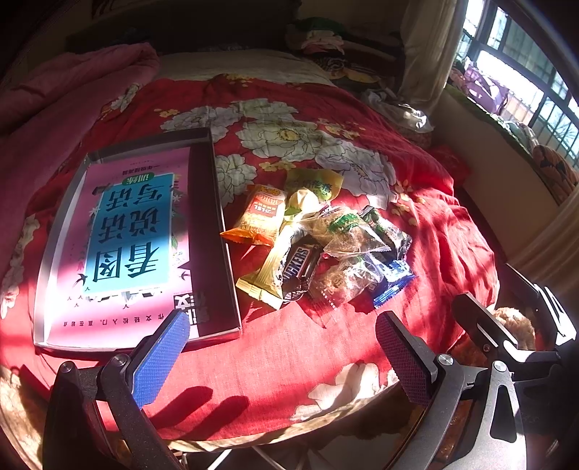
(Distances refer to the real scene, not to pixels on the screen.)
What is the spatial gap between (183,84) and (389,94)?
1407mm

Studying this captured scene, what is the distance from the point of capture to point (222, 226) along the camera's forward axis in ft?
0.661

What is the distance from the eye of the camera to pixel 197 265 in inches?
8.00

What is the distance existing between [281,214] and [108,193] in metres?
0.243

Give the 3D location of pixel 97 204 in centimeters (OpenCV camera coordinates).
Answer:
(-25.2, -5.9, 21.7)

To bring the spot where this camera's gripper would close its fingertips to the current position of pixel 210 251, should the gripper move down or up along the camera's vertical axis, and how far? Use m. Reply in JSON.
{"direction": "up", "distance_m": 0.031}

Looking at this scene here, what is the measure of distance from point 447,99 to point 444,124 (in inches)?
8.15

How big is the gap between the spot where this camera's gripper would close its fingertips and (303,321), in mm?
70

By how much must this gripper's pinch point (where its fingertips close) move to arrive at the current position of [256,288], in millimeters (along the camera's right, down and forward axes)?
(-22, -2, 44)

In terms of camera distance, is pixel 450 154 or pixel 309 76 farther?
pixel 450 154

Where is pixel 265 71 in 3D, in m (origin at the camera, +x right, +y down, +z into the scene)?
(-0.080, -0.709, 0.692)

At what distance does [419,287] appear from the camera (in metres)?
0.216

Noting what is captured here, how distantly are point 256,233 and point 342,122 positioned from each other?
1.293 ft

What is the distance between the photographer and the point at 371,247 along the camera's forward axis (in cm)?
19.8

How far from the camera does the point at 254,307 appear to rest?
194 millimetres

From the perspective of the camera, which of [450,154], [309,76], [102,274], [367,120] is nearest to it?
[102,274]

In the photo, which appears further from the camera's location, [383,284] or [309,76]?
[309,76]

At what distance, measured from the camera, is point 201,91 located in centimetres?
46.3

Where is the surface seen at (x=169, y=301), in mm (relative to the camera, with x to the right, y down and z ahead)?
(-104, 48, 179)

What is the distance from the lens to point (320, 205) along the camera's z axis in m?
0.229

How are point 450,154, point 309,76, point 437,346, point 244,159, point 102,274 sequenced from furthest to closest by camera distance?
point 450,154 → point 309,76 → point 244,159 → point 437,346 → point 102,274

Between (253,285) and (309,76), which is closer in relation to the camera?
(253,285)

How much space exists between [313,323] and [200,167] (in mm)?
243

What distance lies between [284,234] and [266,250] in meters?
0.022

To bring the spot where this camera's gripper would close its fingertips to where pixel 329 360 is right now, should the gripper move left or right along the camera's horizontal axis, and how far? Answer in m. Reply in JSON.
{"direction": "right", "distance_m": 0.039}

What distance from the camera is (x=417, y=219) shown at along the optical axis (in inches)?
11.37

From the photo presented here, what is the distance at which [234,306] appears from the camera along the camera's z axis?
0.550 feet
